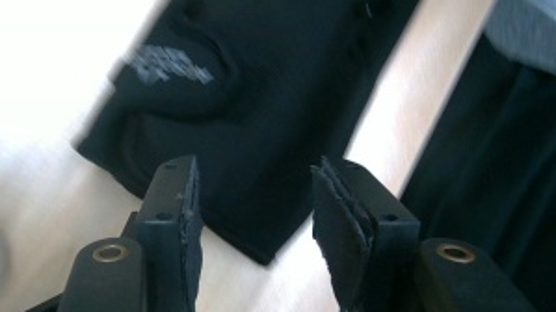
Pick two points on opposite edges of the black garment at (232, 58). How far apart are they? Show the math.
Physical size ≈ 10.9 cm
Endpoints: (159, 18), (354, 126)
Apparent size = √((354 − 159)² + (126 − 18)²) = 223 px
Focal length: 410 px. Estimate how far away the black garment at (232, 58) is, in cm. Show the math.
Distance = focal length × physical size / apparent size = 410 × 10.9 / 223 = 20.0 cm
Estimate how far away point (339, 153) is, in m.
0.20
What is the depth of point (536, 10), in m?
0.97
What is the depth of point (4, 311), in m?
0.17
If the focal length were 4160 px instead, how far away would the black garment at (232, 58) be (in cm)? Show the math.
Distance = focal length × physical size / apparent size = 4160 × 10.9 / 223 = 203.3 cm
